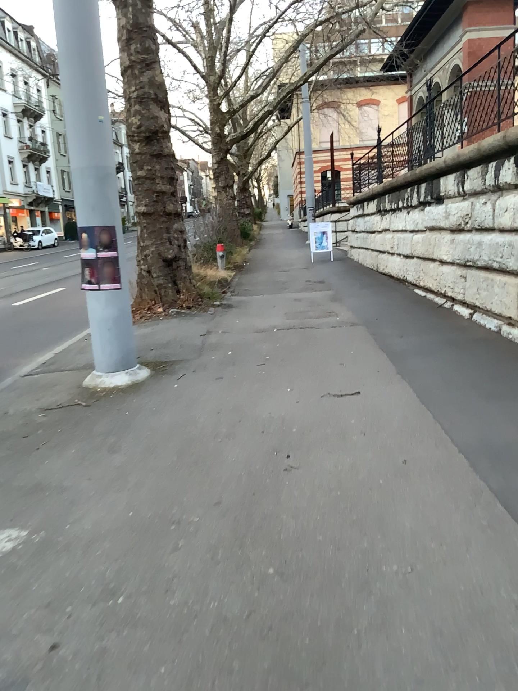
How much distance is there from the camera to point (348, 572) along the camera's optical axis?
2422 millimetres

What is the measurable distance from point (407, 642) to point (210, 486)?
1538mm

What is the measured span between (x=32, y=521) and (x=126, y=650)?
1.27 metres

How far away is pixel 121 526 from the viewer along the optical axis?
2965 millimetres

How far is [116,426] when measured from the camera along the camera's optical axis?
4402mm

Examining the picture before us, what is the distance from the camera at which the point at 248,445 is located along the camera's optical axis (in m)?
3.83

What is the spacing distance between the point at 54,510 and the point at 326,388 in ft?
7.95

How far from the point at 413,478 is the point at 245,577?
1208 millimetres

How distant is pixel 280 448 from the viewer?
3738 mm

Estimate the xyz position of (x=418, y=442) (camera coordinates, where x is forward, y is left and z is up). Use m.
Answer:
(3.66, -1.02, -0.67)

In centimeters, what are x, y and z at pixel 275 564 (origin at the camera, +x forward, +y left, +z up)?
(253, -8, -99)

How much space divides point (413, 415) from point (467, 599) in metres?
2.00

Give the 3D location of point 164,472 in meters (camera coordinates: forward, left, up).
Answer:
(3.54, 0.57, -0.83)

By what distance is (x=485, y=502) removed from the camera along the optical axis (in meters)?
2.90

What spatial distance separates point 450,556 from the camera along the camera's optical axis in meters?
2.47

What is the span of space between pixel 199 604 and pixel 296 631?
426mm

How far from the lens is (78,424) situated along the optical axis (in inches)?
179

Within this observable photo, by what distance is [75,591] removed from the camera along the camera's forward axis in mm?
2469
